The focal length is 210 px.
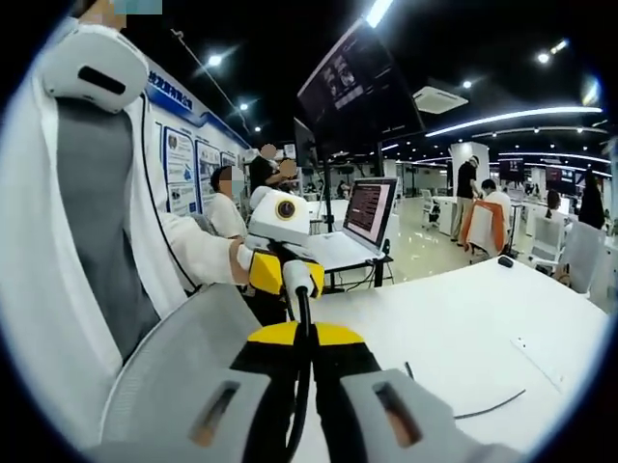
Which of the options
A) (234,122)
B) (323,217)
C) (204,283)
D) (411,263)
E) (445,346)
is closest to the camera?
(204,283)

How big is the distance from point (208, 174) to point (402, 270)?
288.0cm

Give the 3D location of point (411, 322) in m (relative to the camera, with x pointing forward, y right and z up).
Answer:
(0.473, 0.287, -0.254)

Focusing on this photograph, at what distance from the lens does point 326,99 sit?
0.642m

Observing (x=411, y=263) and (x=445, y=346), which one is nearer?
(x=445, y=346)

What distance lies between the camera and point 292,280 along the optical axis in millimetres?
141

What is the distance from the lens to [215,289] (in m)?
0.329

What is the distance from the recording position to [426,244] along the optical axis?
3.075 meters

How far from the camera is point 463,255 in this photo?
7.908ft

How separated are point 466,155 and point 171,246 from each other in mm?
6499

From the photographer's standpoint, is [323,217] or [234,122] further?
[234,122]

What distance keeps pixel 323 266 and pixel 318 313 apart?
146 mm

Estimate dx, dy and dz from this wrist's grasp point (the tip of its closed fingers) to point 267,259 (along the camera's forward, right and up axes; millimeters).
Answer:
(40, -38, 38)

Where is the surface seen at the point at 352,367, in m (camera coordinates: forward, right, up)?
(0.064, 0.017, -0.052)

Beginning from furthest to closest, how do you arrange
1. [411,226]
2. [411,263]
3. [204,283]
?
[411,226]
[411,263]
[204,283]

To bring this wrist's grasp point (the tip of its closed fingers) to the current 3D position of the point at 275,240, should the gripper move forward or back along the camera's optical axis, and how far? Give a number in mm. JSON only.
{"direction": "forward", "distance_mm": 132}

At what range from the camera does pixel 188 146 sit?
1.989 meters

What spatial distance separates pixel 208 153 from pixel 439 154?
562.3cm

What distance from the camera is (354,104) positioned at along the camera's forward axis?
0.539m

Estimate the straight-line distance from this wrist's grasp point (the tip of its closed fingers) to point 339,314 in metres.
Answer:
0.481

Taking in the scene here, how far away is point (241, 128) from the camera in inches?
142.52

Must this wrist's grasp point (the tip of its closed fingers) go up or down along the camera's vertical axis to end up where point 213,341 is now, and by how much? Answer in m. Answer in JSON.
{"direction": "down", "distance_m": 0.115}

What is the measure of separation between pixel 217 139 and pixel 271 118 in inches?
60.55

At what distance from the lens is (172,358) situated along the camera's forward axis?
7.11 inches

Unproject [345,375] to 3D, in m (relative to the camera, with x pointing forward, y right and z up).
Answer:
(0.059, 0.013, -0.052)

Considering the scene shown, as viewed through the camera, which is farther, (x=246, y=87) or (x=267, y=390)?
(x=246, y=87)

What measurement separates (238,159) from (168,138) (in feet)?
7.328
